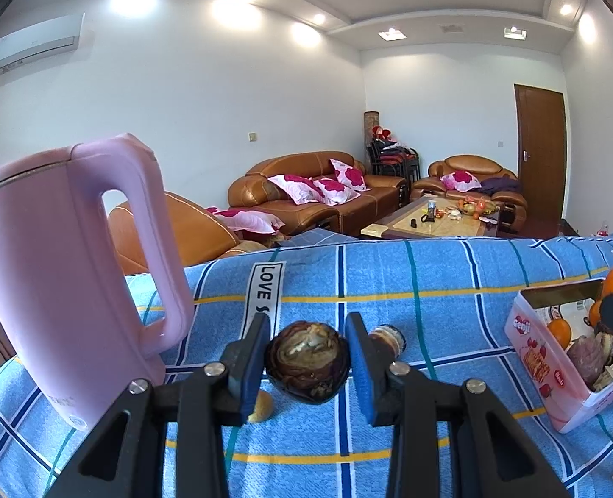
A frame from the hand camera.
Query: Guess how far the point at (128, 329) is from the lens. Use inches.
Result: Roughly 6.3 inches.
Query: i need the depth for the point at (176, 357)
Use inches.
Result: 8.6 inches.
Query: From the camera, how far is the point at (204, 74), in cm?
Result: Depth: 186.9 centimetres.
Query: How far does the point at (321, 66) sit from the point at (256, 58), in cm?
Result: ~117.7 centimetres
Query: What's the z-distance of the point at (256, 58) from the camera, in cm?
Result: I'd say 222.7 centimetres.
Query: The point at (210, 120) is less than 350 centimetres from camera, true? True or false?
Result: true
